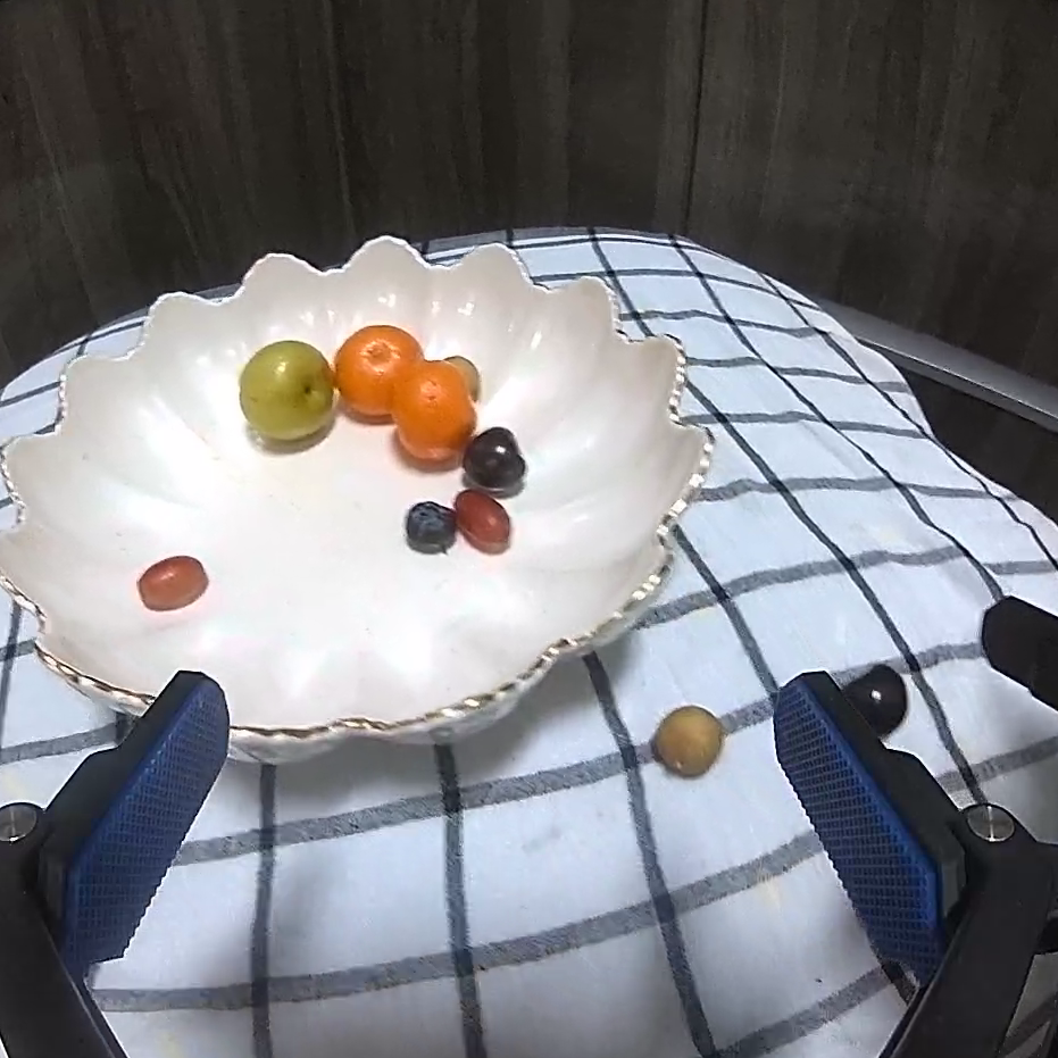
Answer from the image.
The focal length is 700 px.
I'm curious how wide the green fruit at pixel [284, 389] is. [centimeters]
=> About 4.5 cm.
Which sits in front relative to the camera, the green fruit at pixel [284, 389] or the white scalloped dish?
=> The white scalloped dish is nearer.
